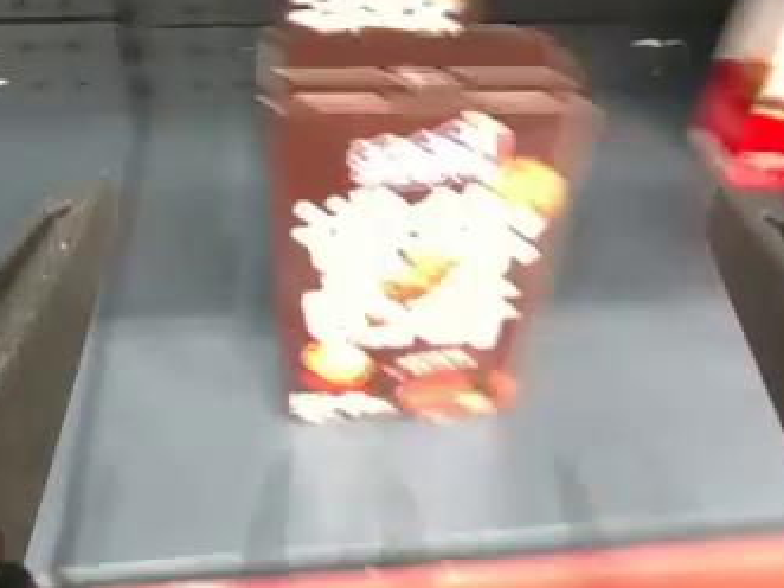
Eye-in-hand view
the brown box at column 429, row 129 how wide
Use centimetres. The span of the brown box at column 429, row 129 from edge to edge is 9.2 cm.
